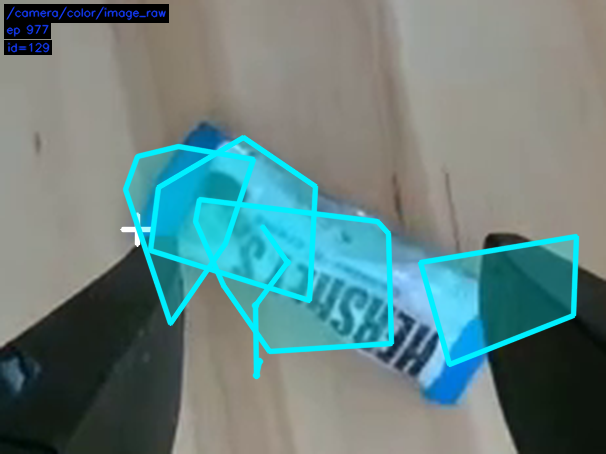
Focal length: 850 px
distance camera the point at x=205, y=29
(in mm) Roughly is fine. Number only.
214
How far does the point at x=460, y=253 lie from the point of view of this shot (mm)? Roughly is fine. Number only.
209
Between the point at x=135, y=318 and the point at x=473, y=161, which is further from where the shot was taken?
point at x=473, y=161
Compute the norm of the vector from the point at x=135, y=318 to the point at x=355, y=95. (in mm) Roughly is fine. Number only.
138
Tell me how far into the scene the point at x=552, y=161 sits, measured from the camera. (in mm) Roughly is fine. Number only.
203
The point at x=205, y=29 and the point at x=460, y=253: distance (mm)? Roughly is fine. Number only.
84
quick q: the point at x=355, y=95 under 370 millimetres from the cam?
yes
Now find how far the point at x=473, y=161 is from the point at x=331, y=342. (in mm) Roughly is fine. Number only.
56
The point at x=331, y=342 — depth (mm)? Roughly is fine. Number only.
216
